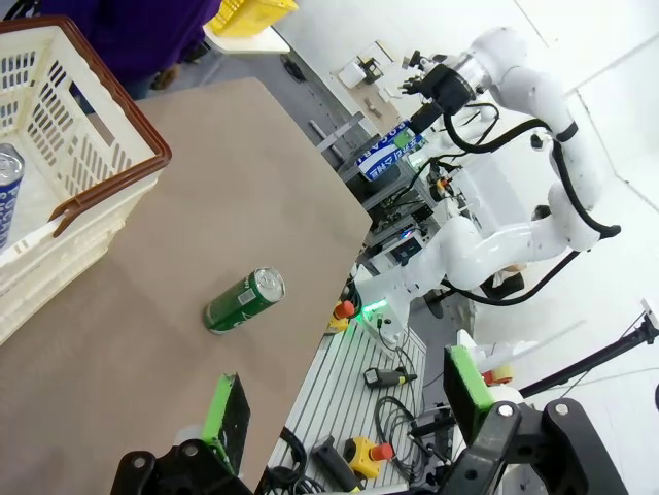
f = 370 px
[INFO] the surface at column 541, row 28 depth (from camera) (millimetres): 2605
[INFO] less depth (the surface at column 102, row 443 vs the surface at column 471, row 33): surface at column 102, row 443
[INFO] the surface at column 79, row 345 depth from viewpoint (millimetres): 340
